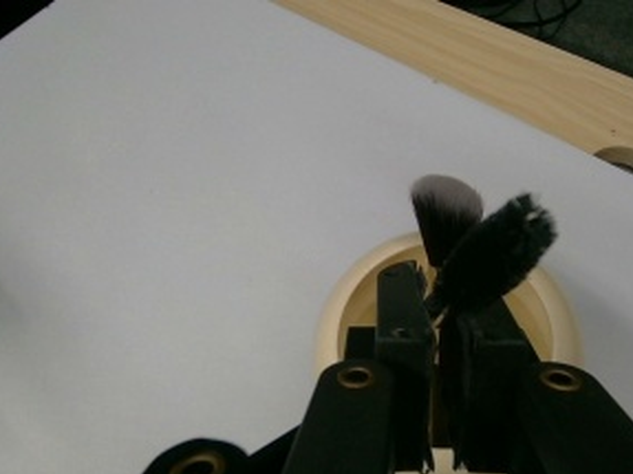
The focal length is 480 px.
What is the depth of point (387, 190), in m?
0.320
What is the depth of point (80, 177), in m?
0.380
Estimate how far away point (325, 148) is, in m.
0.346
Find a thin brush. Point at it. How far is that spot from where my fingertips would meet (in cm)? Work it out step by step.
Where the fingertips would meet: at (418, 292), depth ≈ 11.2 cm
Thin brush: at (448, 201), depth ≈ 16.9 cm
Forward = object depth - fingertip depth = 16.9 - 11.2 = 5.7 cm
Right of the fingertips ≈ 1.5 cm
Down from the fingertips ≈ -2.9 cm
Distance = √(forward² + right² + down²) = √(5.7² + 1.5² + (-2.9)²) = 6.6 cm
